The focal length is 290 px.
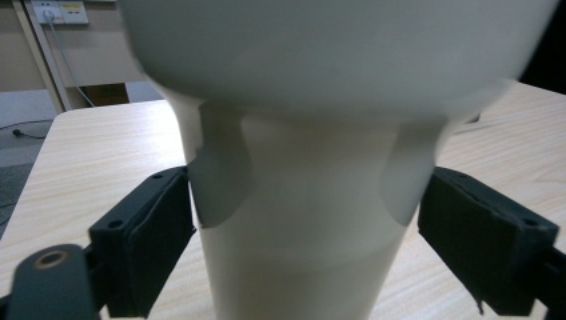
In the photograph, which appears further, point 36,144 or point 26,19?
point 36,144

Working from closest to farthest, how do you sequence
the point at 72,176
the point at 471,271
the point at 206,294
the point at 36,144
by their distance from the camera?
the point at 471,271 < the point at 206,294 < the point at 72,176 < the point at 36,144

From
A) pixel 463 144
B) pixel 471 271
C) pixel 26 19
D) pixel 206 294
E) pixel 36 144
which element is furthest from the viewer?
pixel 36 144

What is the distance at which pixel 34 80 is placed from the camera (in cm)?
123.6

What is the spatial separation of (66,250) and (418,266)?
21.2 centimetres

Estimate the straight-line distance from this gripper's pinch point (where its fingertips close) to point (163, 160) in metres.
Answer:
0.234

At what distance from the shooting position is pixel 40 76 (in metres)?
1.236

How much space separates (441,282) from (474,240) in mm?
149

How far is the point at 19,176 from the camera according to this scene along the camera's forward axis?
48.34 inches

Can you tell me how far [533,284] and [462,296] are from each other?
5.83 inches

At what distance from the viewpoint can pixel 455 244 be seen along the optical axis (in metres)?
0.081

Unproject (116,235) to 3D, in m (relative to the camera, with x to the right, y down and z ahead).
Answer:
(-0.036, 0.016, 0.062)

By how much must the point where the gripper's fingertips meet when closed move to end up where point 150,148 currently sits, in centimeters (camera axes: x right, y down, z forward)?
(-15.9, -2.1, 21.0)

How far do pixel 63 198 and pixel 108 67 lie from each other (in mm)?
1338

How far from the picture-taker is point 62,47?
121.6 cm

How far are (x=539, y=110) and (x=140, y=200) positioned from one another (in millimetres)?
657

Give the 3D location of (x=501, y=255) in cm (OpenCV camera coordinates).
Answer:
(5.1, 2.2, 6.7)

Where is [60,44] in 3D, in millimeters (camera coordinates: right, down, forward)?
(-934, -486, 1206)

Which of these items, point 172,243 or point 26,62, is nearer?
point 172,243

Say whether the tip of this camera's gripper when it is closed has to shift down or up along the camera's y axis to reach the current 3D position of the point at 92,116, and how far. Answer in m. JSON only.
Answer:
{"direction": "up", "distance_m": 0.066}

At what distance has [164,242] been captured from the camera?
3.14 inches

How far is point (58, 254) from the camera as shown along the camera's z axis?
60 mm

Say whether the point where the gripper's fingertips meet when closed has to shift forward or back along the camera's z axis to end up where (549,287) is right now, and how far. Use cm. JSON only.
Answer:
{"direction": "back", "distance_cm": 5.1}

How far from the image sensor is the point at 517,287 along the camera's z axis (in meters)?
0.067

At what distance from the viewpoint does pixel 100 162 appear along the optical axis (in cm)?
29.9

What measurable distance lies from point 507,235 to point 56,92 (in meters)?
1.670

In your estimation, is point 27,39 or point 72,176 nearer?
point 72,176
